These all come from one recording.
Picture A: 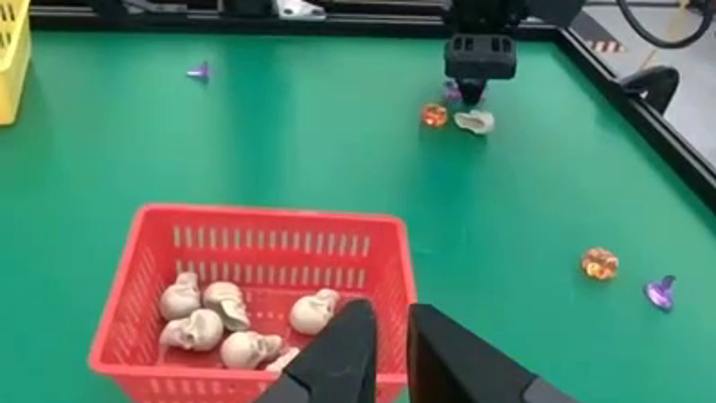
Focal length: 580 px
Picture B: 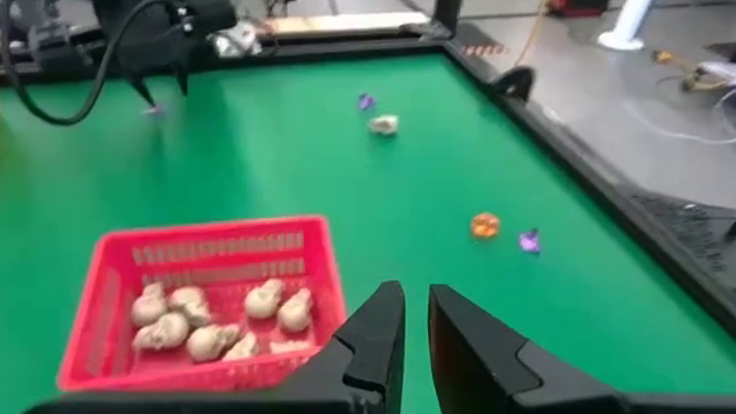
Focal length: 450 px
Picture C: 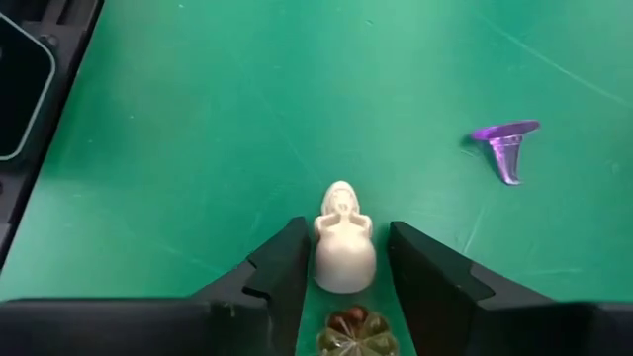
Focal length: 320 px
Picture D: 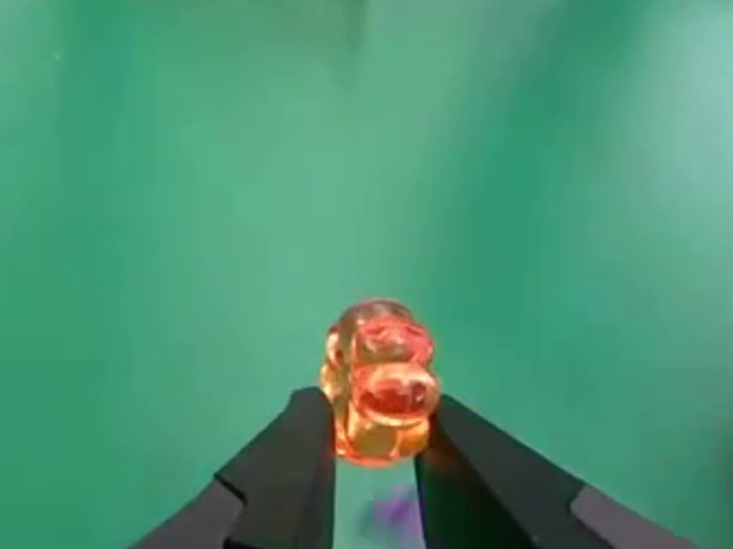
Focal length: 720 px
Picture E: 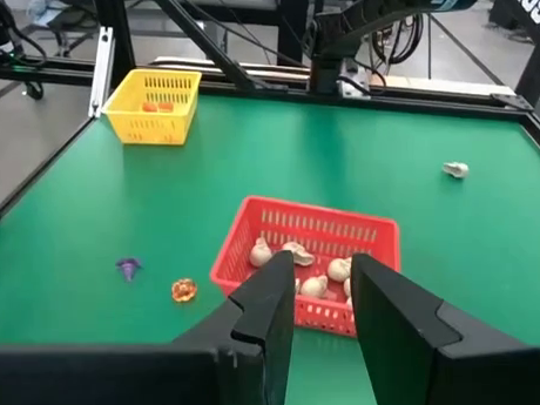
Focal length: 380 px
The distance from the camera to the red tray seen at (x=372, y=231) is 37 cm.
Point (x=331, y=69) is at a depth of 67 cm.
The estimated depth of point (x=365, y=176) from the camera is 52 cm.
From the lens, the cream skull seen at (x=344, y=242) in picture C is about 9 cm away.
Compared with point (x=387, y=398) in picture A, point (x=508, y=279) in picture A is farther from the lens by 12 cm.
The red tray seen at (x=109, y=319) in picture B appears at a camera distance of 28 cm.
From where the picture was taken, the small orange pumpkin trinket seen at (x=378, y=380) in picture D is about 10 cm away.
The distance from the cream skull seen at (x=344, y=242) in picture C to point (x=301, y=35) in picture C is 8 cm.
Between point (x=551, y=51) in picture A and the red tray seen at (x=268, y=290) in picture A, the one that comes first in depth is the red tray seen at (x=268, y=290) in picture A.
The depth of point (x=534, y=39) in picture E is 28 cm.
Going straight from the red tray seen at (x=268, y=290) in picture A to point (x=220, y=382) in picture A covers 10 cm.
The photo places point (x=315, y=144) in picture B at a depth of 51 cm.
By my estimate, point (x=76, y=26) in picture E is 233 cm from the camera.
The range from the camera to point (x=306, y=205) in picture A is 44 cm.
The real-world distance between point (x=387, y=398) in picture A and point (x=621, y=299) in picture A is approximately 21 cm.
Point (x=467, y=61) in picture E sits 309 cm from the camera.
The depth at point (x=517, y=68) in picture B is 61 cm.
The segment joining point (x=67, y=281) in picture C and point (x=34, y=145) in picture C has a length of 5 cm.
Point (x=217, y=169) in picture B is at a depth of 46 cm.
